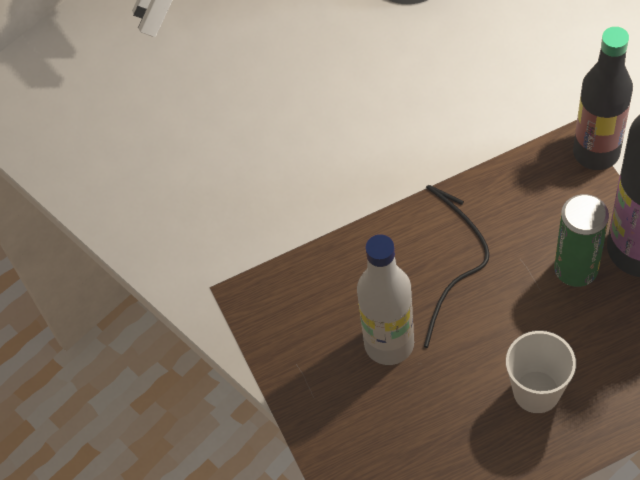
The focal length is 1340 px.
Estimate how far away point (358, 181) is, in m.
1.716
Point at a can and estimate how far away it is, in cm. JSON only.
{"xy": [581, 240], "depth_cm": 151.3}
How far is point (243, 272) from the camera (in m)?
1.664
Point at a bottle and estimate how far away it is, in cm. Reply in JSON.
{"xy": [385, 304], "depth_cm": 145.7}
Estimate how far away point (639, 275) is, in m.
1.609
